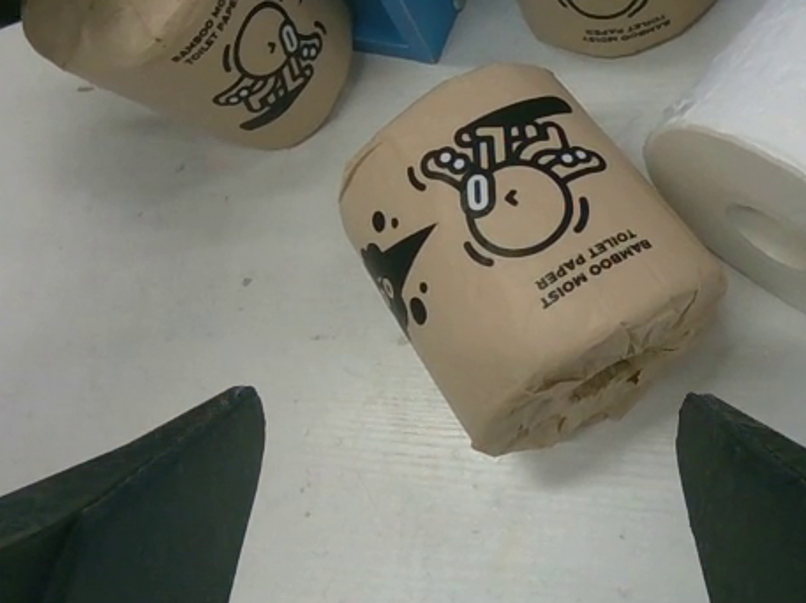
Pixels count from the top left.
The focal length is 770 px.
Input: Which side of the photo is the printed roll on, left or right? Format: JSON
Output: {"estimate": "right"}
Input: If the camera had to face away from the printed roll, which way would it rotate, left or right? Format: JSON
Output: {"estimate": "left"}
